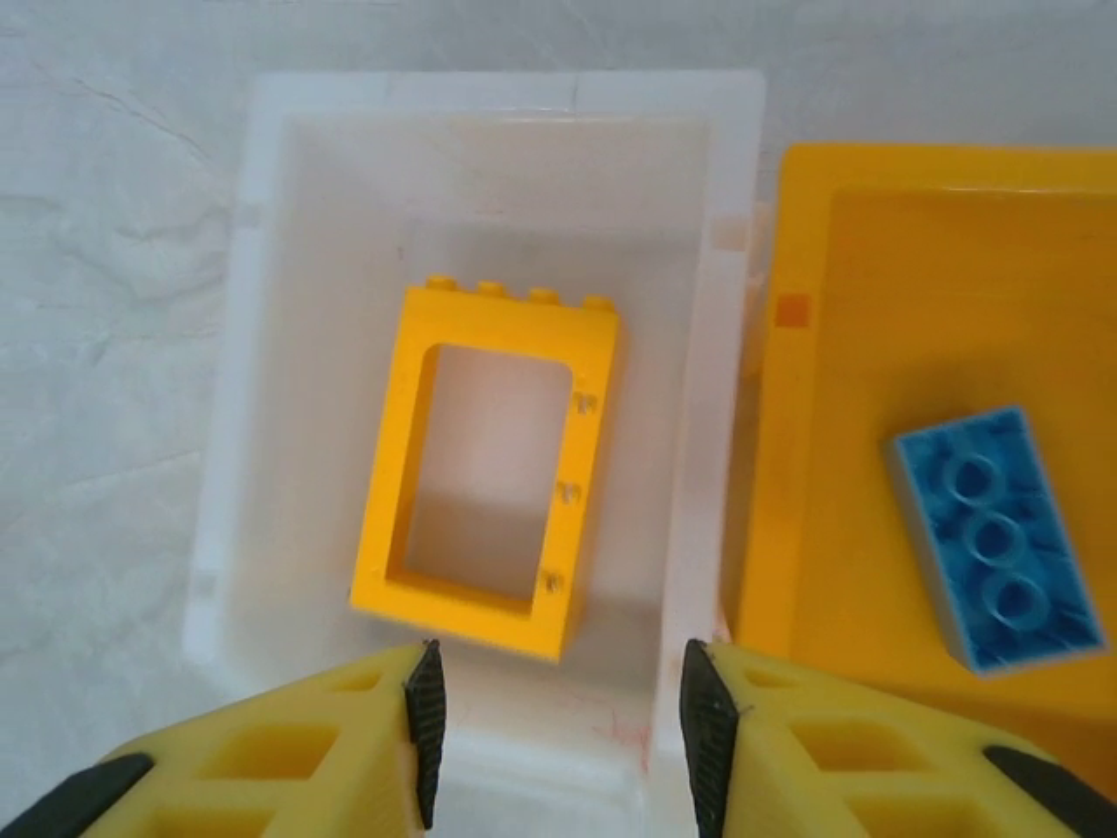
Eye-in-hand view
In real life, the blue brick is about 6 centimetres long.
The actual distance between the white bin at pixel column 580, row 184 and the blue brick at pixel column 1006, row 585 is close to 15 centimetres.
